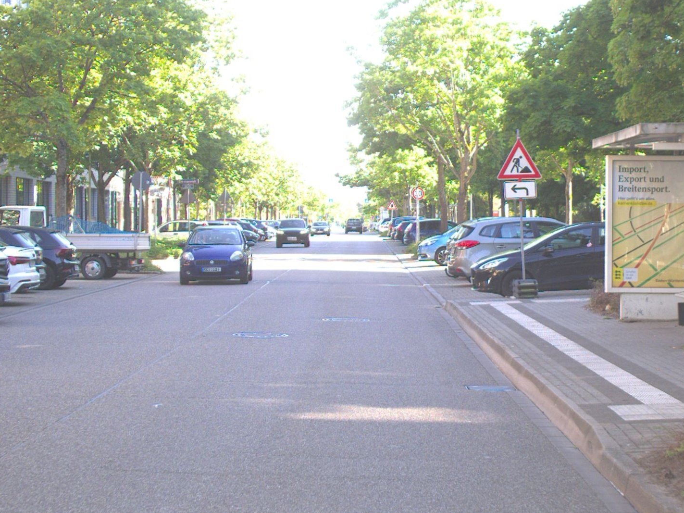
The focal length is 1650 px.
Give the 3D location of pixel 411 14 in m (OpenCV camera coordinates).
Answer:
(2.87, -10.01, 68.51)

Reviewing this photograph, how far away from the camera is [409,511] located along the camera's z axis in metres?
8.98

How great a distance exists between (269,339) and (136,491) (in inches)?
483

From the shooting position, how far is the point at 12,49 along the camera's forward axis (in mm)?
50011

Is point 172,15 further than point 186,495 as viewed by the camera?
Yes

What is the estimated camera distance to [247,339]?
21.7m

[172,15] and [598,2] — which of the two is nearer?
[598,2]

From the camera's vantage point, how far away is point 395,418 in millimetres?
13256

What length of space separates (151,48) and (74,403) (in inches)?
1531

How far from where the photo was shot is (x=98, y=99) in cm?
5467

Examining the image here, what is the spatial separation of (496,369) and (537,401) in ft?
11.5

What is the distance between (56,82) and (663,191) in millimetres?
33125

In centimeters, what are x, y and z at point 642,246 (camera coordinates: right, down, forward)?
(410, -14, 2237)

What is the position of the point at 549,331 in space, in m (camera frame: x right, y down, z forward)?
(2.66, 0.96, 21.08)

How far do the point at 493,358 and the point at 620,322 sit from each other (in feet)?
10.5

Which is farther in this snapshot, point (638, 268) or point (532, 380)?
point (638, 268)

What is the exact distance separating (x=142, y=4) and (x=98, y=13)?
131 centimetres

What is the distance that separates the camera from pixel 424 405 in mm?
14348

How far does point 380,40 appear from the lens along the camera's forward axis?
6764 cm

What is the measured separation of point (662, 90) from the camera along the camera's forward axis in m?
35.1

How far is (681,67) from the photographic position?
3483cm

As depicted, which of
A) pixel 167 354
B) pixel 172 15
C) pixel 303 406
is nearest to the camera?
pixel 303 406

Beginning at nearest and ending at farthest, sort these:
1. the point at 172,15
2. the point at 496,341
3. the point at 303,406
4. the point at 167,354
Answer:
the point at 303,406 < the point at 167,354 < the point at 496,341 < the point at 172,15
